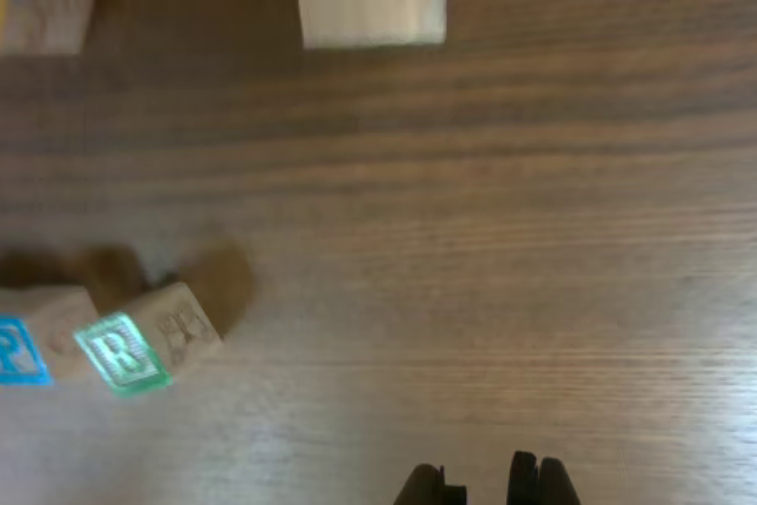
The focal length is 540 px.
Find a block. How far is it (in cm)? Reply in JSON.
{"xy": [150, 341], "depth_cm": 19.5}
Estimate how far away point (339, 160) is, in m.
0.182
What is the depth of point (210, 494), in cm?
26.7
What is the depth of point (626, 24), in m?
0.148
